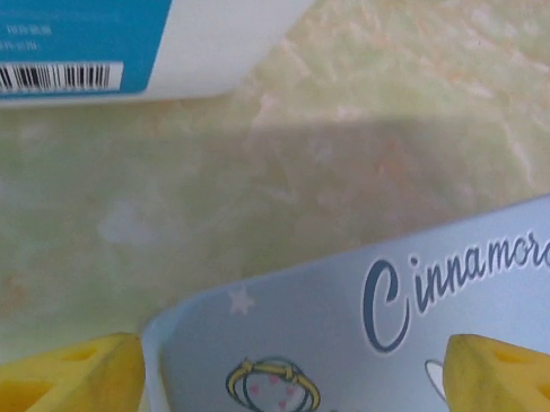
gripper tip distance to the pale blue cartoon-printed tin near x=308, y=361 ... 2.5 centimetres
